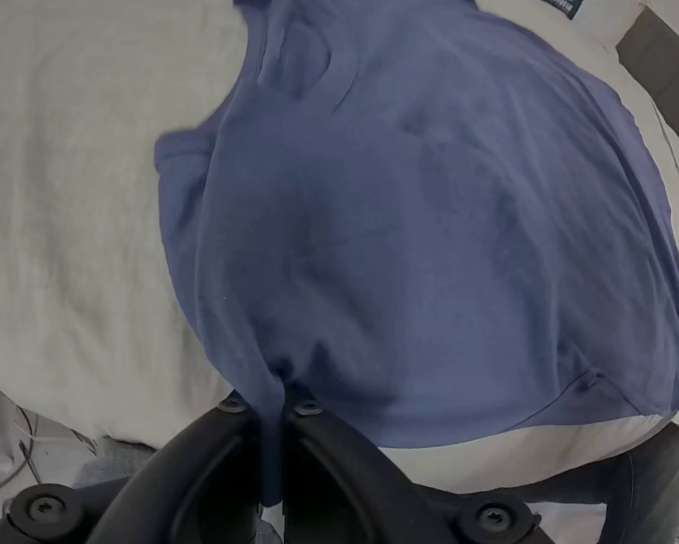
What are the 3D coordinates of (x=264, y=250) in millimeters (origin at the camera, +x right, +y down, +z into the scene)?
(-31, -9, 128)

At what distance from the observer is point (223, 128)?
5.27 inches

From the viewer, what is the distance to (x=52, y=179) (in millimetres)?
109

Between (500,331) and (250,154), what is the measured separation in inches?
6.61

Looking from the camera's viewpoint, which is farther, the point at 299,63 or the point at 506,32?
the point at 506,32

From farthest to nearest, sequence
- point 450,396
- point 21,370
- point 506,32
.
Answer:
point 506,32
point 450,396
point 21,370

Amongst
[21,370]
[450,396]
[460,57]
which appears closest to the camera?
[21,370]

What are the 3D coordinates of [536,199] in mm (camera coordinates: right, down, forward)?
(139, -46, 188)

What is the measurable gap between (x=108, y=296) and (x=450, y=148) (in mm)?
203

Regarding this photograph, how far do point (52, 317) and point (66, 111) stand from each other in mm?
129

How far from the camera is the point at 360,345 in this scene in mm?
139

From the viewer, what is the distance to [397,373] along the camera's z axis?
0.146 meters

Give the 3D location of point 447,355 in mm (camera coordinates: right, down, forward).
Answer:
(58, 43, 157)

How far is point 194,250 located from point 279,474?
93mm

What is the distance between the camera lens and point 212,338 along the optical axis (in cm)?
11.1

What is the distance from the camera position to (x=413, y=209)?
16.3cm

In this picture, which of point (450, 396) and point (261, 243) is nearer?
point (261, 243)

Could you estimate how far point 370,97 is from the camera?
172 millimetres

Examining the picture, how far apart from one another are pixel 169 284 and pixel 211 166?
56 millimetres

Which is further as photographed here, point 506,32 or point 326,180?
point 506,32

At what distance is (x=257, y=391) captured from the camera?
3.82 inches

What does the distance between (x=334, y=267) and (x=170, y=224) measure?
0.077 metres

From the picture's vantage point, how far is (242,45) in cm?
16.6
